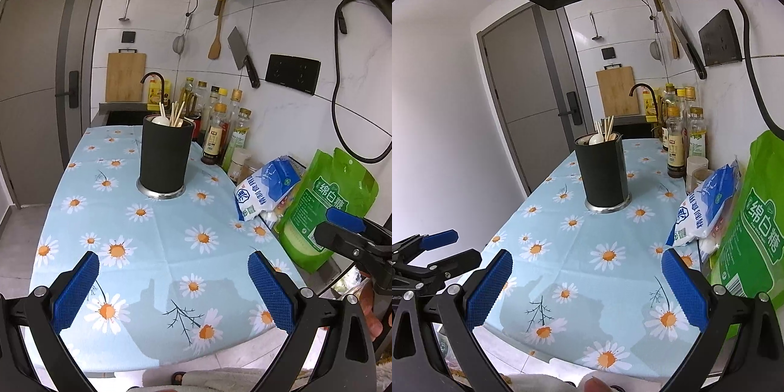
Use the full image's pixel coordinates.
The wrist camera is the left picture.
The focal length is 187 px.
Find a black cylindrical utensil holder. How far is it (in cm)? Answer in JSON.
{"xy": [165, 159], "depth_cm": 36.8}
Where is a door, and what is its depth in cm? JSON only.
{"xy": [33, 100], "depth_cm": 91.5}
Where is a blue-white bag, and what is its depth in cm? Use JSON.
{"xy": [263, 187], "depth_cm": 39.8}
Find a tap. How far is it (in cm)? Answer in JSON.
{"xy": [163, 86], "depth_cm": 101.2}
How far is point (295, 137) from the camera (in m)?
0.356
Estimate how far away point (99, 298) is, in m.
0.219
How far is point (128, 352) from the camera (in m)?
0.167
